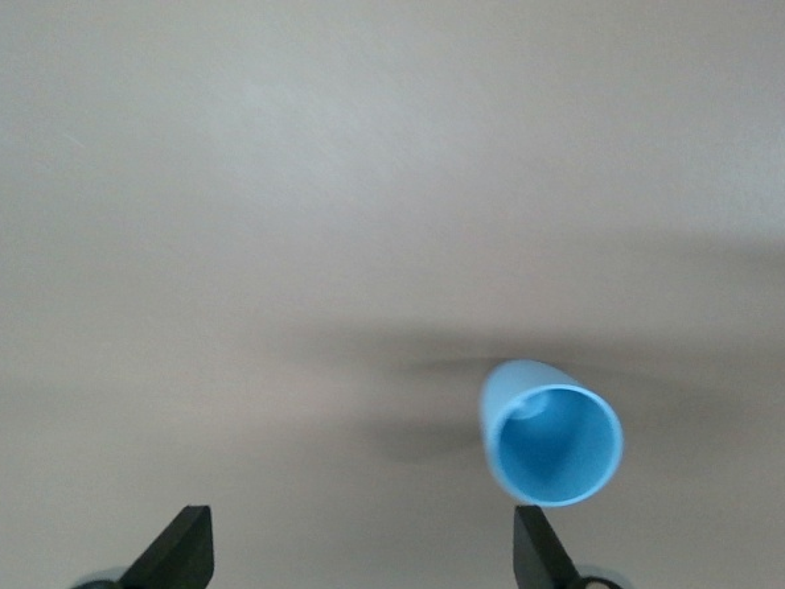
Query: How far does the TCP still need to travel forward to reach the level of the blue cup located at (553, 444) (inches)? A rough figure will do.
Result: 8 inches from the fingertips.
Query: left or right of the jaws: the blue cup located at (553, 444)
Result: That's right.
